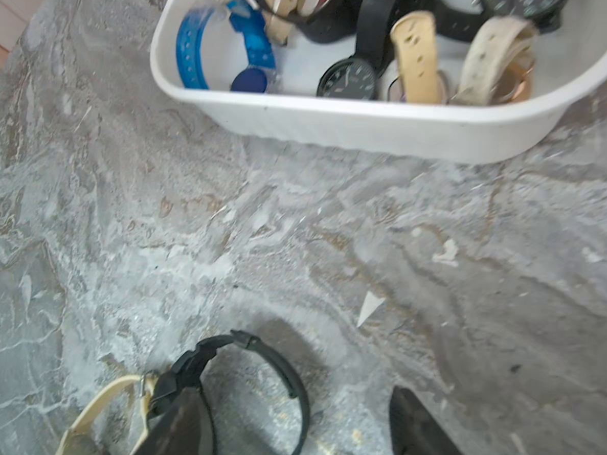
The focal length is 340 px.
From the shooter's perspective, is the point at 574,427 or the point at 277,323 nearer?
the point at 574,427

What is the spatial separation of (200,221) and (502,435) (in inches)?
8.28

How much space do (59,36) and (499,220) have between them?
507 mm

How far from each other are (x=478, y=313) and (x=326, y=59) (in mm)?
182

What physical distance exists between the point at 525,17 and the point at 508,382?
16.2cm

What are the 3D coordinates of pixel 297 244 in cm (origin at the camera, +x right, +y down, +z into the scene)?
(-0.4, 0.9, 21.9)

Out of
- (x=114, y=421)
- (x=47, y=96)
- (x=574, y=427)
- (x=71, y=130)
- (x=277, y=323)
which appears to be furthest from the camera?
(x=47, y=96)

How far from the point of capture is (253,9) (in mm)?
213

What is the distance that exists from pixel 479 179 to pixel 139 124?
280mm

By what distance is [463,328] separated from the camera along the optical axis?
17.3 centimetres

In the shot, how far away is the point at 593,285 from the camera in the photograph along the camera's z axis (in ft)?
0.52

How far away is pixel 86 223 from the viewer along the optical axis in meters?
0.30

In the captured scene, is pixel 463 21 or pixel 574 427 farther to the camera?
pixel 463 21

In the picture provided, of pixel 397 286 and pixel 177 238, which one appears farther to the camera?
pixel 177 238

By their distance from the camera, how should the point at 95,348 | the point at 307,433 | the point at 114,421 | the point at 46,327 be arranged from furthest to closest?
the point at 46,327 → the point at 95,348 → the point at 114,421 → the point at 307,433

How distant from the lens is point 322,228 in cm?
21.5

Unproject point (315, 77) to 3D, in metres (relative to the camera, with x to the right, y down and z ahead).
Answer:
(0.008, -0.100, 0.243)

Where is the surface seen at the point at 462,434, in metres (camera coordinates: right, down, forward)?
(0.073, 0.089, 0.163)

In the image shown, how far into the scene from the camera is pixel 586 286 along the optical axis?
16.0cm

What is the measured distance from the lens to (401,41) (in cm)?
14.8

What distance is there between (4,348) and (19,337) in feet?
0.06

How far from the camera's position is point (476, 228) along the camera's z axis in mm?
183

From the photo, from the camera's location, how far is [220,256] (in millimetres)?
238
